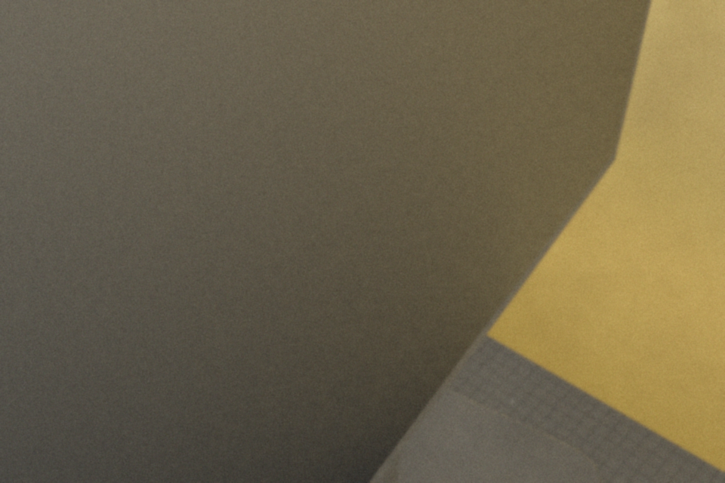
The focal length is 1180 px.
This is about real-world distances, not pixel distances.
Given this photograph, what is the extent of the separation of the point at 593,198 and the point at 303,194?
0.459 meters

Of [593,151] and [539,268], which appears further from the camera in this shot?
[539,268]

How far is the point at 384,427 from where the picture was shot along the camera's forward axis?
515mm

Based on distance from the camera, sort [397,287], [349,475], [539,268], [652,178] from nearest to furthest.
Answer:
[397,287], [349,475], [652,178], [539,268]

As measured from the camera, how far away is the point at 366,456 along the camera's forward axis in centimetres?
50.9

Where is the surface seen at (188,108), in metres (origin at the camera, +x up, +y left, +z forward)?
(0.032, 0.042, 0.281)

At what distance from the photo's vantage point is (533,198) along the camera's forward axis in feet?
1.950

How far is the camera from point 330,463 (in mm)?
470

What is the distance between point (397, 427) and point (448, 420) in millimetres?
125

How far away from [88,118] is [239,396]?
5.63 inches

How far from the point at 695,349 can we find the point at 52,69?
0.634m

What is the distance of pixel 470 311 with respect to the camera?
22.37 inches

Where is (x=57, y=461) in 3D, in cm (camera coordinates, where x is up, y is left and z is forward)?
(-5.4, 7.5, 28.9)

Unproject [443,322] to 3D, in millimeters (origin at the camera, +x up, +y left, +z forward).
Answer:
(-37, -37, 536)

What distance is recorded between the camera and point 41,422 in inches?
10.88

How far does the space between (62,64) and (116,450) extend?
12.0 centimetres

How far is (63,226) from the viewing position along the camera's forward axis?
10.04 inches

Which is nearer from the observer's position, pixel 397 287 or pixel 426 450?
pixel 397 287

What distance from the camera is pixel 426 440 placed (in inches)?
25.31

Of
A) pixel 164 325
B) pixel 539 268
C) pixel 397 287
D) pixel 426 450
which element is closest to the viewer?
pixel 164 325

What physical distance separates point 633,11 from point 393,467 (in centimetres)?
27.3

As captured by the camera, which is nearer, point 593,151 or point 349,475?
point 349,475

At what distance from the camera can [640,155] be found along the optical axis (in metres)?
0.739
